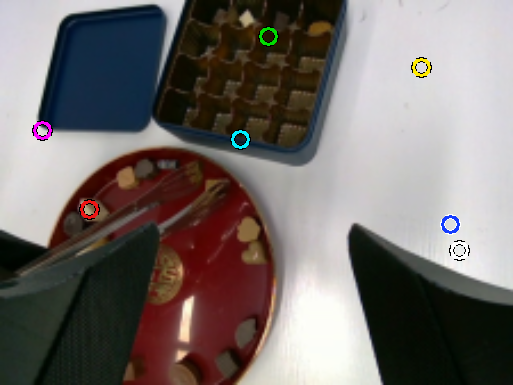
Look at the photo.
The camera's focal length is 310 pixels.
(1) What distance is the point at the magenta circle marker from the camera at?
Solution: Its depth is about 18.5 in.
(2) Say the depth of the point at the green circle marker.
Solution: Depth: 13.9 in.
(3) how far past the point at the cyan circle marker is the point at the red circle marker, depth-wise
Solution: About 2.6 in further away.
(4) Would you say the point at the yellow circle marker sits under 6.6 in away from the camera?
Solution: No.
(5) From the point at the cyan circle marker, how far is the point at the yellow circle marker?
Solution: Best guess: 8.4 in.
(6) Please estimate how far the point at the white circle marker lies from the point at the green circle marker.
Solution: 11.8 in
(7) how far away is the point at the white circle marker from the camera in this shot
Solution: It's 11.8 in away.
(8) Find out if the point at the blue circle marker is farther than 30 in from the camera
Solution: No.
